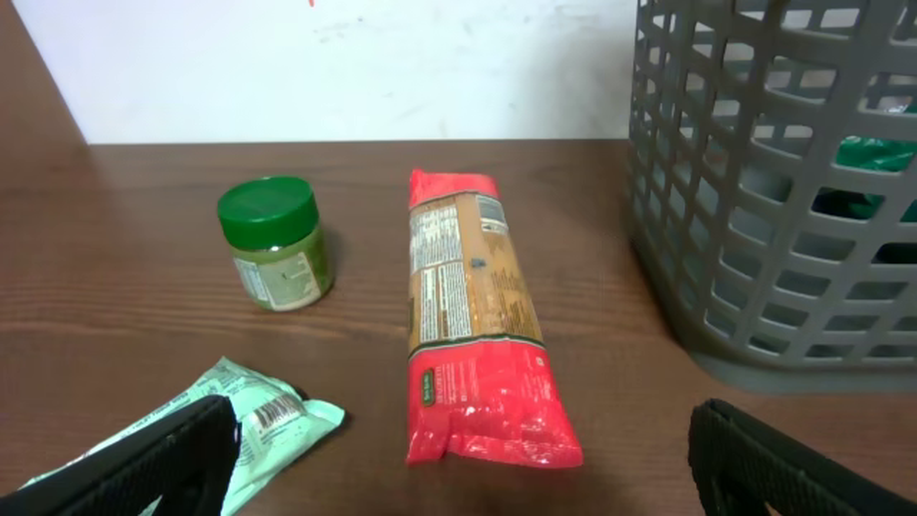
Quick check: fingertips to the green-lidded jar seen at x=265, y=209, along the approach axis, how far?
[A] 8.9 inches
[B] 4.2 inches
A
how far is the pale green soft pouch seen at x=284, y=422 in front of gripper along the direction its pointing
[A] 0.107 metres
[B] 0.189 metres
A
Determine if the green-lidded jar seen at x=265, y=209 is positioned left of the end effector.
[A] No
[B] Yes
B
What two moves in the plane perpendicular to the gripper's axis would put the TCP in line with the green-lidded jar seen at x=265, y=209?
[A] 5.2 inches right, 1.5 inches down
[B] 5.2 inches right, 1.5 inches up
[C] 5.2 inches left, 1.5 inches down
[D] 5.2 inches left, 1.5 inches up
C
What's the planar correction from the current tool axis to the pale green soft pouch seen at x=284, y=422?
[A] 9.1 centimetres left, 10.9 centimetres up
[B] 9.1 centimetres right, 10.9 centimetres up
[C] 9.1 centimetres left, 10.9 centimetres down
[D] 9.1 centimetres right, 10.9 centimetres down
C
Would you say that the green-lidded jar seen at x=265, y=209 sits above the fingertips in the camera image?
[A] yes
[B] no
A
